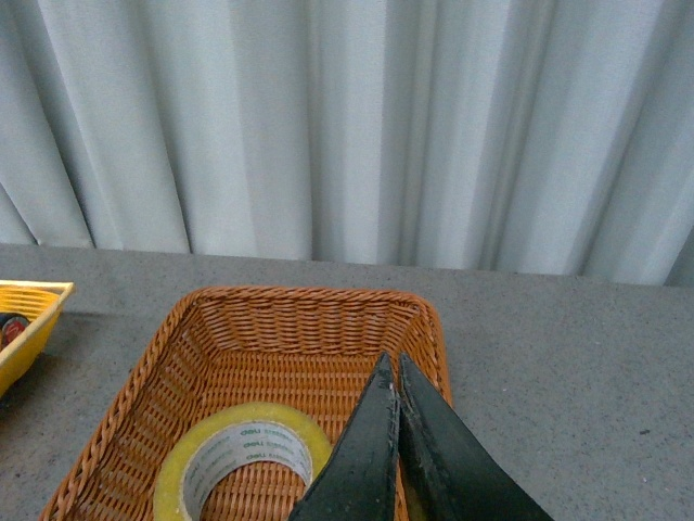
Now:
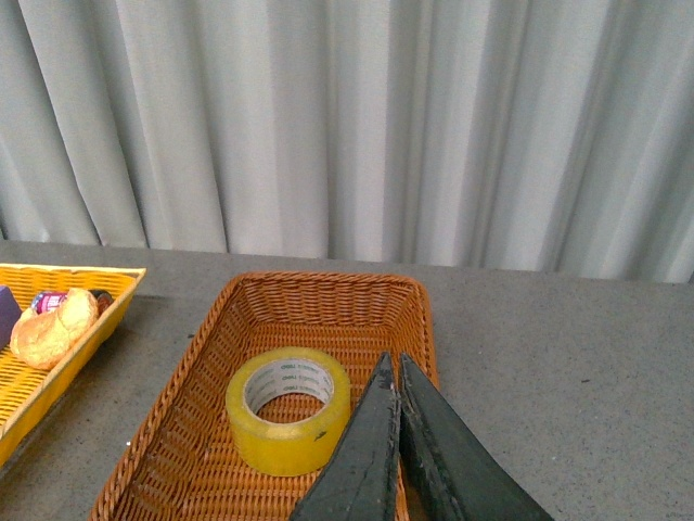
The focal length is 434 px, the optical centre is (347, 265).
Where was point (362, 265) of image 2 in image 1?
[353, 269]
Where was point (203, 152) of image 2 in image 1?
[151, 131]
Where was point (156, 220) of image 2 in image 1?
[101, 216]
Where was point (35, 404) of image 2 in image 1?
out of view
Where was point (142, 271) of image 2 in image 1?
[69, 286]
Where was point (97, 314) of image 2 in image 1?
[2, 345]
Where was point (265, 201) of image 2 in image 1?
[232, 192]
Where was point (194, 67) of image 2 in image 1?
[132, 18]
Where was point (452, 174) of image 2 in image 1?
[465, 158]
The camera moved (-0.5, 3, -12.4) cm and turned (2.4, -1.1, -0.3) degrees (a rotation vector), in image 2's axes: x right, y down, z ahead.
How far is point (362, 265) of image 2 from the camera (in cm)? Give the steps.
Match in image 1: (353, 269)
Lens distortion: small
Corrected for the turn = (353, 269) rotated by (-2.4, 1.1, 0.3) degrees = (361, 287)
Shift in y = 287 - 265 = 22 px
Pixels from centre = 287 - 265 = 22 px
Depth = (focal length · move down - pixels from centre · move ahead) / shift = (434 · 3 - 22 · (-12.4)) / 22 = (1302 - (-272.8)) / 22 = 1574.8 / 22 = 71.6 cm
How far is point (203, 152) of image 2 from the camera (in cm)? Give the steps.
Match in image 1: (151, 131)
Lens distortion: small
Corrected for the turn = (151, 131) rotated by (-2.4, 1.1, 0.3) degrees = (164, 151)
Shift in x = 164 - 203 = -39 px
Pixels from centre = 164 - 347 = -183 px
Depth = (focal length · move right - pixels from centre · move ahead) / shift = (434 · (-0.5) - (-183) · (-12.4)) / (-39) = (-217 - 2269.2) / (-39) = -2486.2 / (-39) = 63.7 cm
